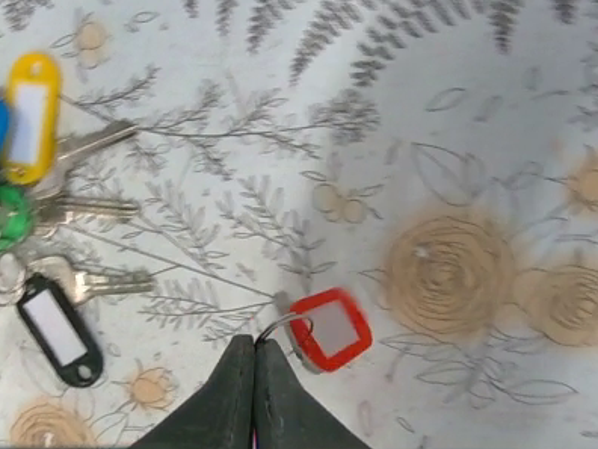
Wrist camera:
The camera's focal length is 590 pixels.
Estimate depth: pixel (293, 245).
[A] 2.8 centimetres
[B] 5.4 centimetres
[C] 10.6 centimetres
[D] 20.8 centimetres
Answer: [D]
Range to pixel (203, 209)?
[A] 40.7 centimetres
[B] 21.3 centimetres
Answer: [B]
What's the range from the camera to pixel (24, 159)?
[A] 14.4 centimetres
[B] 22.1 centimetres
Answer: [B]
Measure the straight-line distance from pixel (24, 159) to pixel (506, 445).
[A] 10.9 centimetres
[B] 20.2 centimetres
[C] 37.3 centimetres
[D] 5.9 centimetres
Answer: [B]
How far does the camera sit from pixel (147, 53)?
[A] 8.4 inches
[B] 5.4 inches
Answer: [A]
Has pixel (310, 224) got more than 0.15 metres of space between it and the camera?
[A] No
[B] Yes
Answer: [B]
